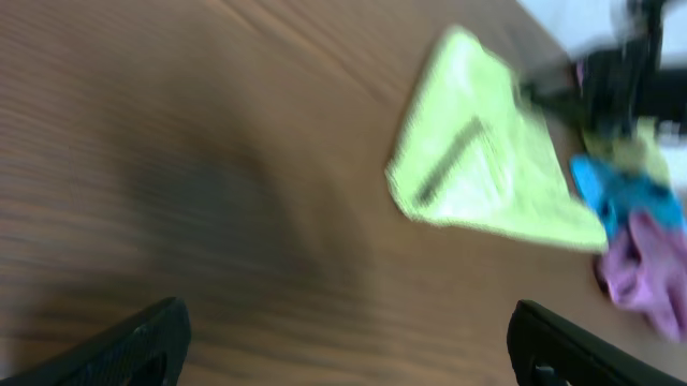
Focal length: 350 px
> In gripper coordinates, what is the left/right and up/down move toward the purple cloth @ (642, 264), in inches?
In the gripper's own frame, pointing the fingers straight at the purple cloth @ (642, 264) calls for a shift of 13.2 inches right and 6.7 inches down.
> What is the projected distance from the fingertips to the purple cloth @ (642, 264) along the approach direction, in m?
Counting only the direction the gripper points, the purple cloth @ (642, 264) is ahead of the jaw tips by 0.245 metres.
